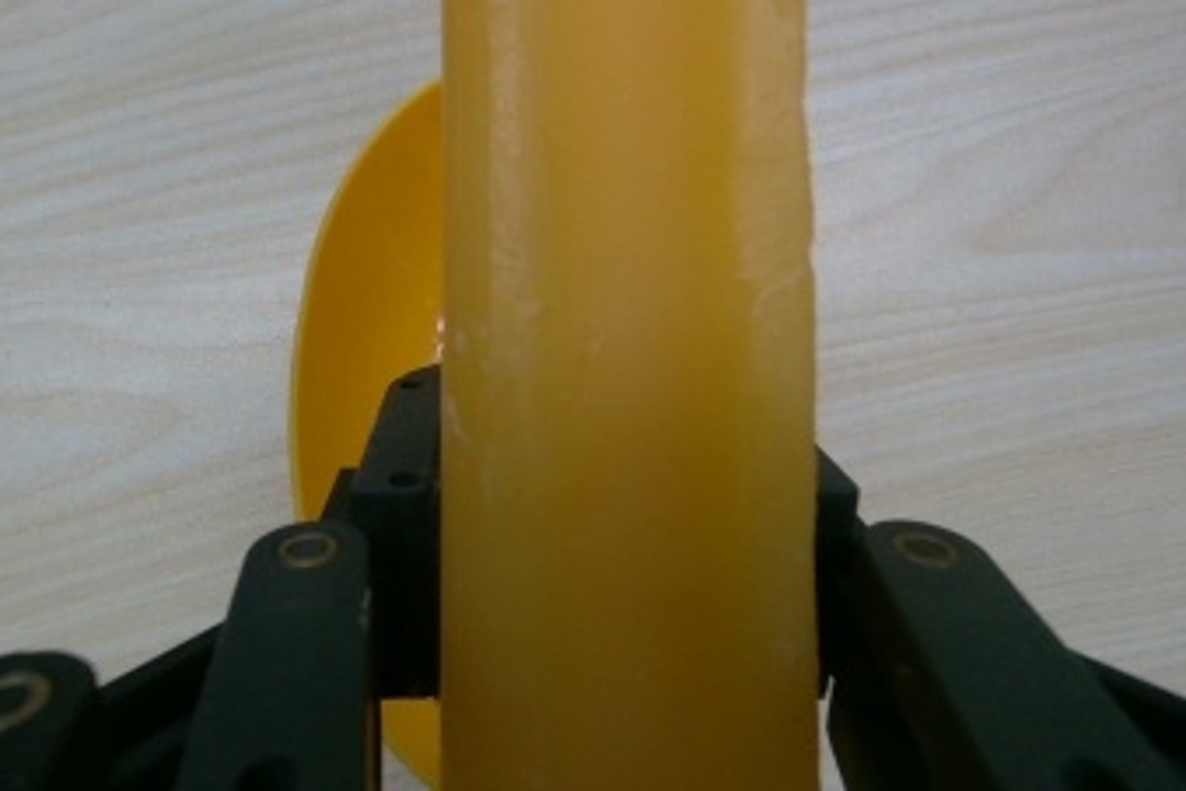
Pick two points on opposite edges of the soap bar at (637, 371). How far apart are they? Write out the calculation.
Physical size ≈ 3.3 cm
Opposite edges: (446, 371), (813, 371)
Size in pixels = 813 - 446 = 367 px
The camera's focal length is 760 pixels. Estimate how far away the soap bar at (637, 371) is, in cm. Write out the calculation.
Depth = focal length * physical size / size in pixels = 760 * 3.3 / 367 = 6.8 cm
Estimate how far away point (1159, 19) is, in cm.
20.8
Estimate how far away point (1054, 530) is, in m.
0.184
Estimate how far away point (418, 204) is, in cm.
14.2
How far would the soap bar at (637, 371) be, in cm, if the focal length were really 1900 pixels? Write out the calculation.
Depth = focal length * physical size / size in pixels = 1900 * 3.3 / 367 = 17.1 cm
